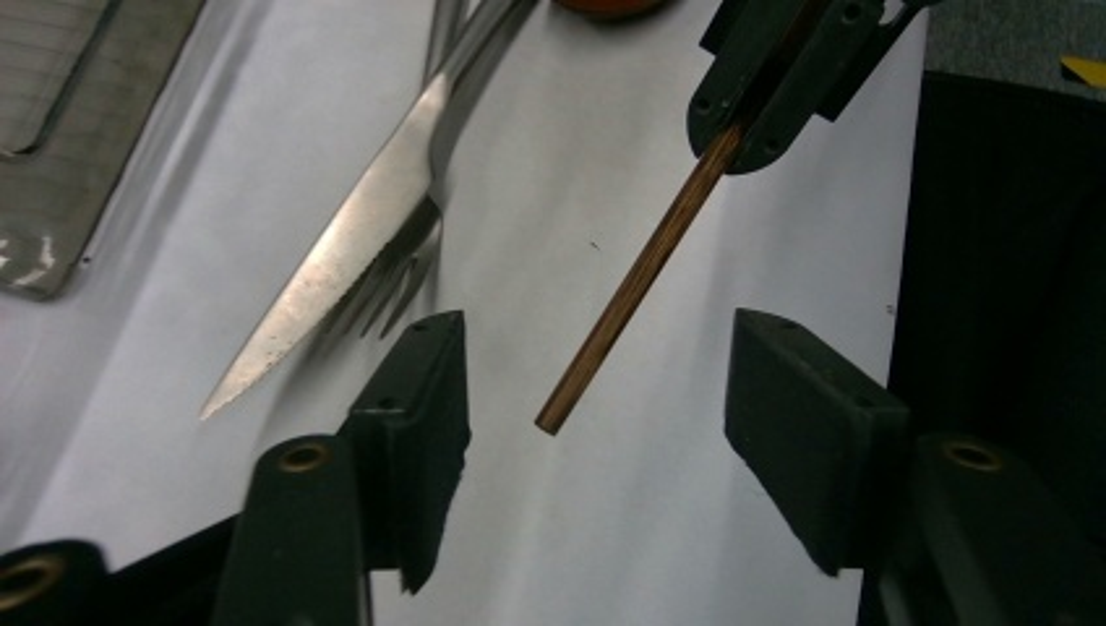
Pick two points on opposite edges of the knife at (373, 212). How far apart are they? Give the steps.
True span: about 1.8 cm
Opposite edges: (350, 196), (397, 229)
Span in pixels = sqrt((397 - 350)^2 + (229 - 196)^2) = 57 px
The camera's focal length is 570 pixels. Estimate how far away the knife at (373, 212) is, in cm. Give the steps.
Depth = focal length * true span / span in pixels = 570 * 1.8 / 57 = 18.0 cm
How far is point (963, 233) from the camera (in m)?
0.220
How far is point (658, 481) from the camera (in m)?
0.168
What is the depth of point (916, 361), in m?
0.200
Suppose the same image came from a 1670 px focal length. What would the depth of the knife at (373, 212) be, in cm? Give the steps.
Depth = focal length * true span / span in pixels = 1670 * 1.8 / 57 = 52.7 cm
